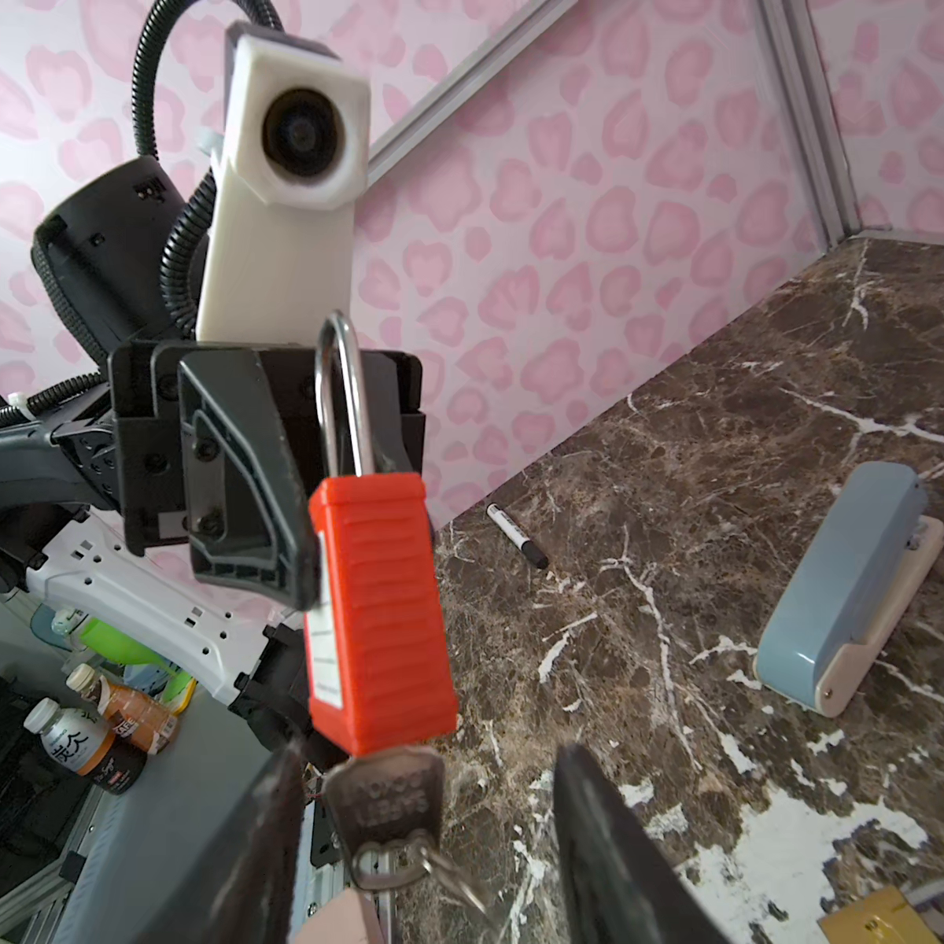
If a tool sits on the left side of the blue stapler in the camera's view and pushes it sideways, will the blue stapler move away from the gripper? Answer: Yes.
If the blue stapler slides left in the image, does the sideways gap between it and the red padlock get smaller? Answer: Yes.
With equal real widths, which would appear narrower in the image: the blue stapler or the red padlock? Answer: The blue stapler.
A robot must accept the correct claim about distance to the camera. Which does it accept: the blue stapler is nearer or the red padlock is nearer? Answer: The red padlock is nearer.
